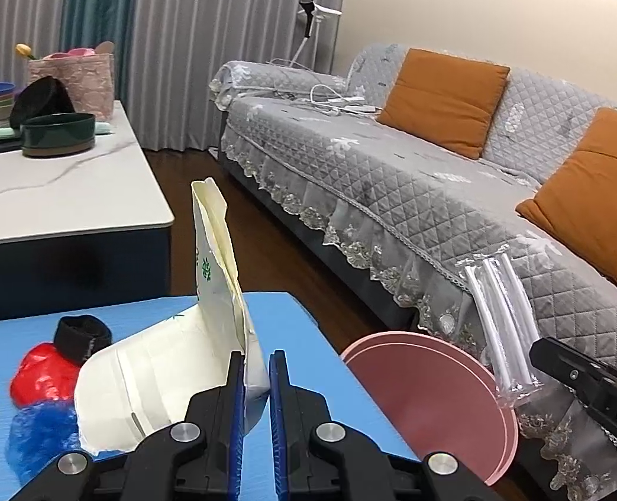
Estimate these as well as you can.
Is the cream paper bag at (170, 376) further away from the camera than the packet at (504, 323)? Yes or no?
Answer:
No
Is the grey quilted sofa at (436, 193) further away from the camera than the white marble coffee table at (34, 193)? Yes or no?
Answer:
Yes
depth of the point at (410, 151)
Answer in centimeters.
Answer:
Approximately 97.7 cm.
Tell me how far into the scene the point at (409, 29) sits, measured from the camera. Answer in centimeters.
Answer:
The depth is 161.5 cm.
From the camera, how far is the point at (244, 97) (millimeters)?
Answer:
I'd say 1528 mm.
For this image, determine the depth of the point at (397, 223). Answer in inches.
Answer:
Roughly 30.5 in.
